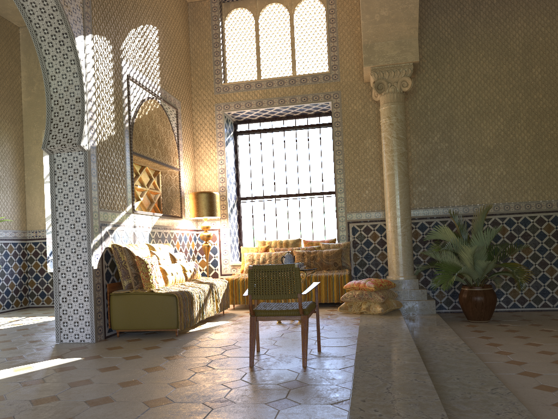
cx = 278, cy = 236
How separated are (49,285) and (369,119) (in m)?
9.76

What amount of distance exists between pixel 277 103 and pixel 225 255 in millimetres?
4103

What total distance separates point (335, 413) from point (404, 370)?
5.01 feet

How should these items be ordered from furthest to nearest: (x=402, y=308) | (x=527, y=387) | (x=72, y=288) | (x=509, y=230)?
1. (x=509, y=230)
2. (x=402, y=308)
3. (x=72, y=288)
4. (x=527, y=387)

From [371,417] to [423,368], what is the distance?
5.45 feet

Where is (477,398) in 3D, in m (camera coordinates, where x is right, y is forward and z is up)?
(1.97, 4.81, -1.61)

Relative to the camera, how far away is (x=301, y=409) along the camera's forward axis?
4.18 m

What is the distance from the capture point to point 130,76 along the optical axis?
939 centimetres

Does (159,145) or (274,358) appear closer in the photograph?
(274,358)

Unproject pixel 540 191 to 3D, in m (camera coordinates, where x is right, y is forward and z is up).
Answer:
(6.06, 11.18, 1.04)

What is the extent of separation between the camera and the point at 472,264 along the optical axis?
387 inches

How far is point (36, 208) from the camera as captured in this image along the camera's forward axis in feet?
44.6

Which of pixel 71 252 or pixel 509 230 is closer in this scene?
pixel 71 252

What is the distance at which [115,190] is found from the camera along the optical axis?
8.63 metres

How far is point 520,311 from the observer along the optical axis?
36.8ft

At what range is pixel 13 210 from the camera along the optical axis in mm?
13186

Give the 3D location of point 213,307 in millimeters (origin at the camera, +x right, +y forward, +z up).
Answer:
(-1275, 9445, -1398)

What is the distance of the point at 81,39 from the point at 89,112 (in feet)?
3.83

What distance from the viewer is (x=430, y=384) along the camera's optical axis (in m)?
4.75

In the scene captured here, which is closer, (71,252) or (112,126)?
(71,252)

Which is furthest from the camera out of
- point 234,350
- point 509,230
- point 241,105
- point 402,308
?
point 241,105

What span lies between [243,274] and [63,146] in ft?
17.1

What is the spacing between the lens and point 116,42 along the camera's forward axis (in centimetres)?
895
